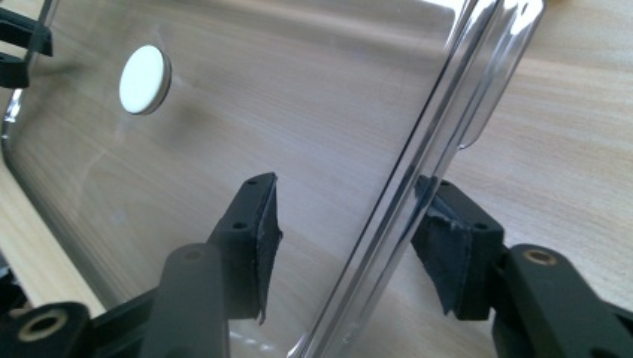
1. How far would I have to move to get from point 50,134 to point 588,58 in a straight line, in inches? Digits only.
13
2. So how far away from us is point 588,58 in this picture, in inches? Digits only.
5
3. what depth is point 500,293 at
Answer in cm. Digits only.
7
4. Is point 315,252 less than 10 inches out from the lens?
yes
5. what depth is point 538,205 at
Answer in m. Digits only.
0.11
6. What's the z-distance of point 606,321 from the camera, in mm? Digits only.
48
